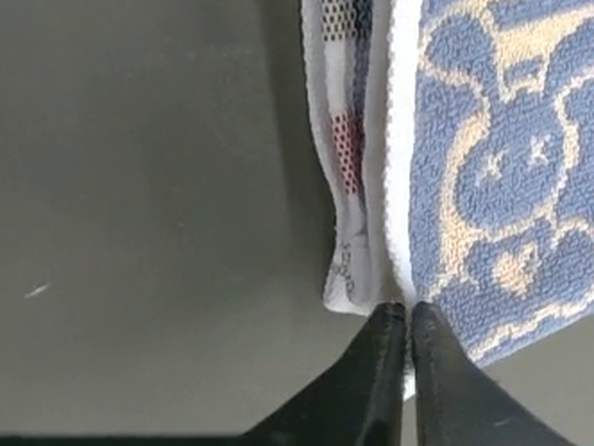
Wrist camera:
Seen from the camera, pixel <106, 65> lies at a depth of 5.0 inches.
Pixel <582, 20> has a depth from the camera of 5.8 inches.
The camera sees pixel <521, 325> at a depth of 6.5 inches.
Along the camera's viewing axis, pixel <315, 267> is 6.4 inches out.
